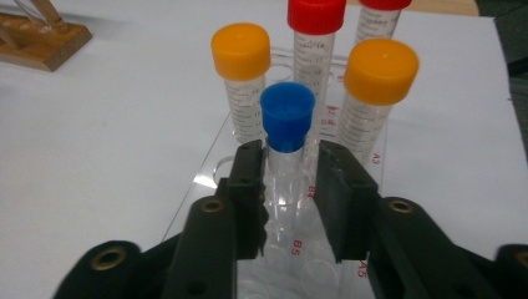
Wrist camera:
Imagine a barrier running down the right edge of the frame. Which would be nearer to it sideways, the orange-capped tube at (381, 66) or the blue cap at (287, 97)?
the orange-capped tube
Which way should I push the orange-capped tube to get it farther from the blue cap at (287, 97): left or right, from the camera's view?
right
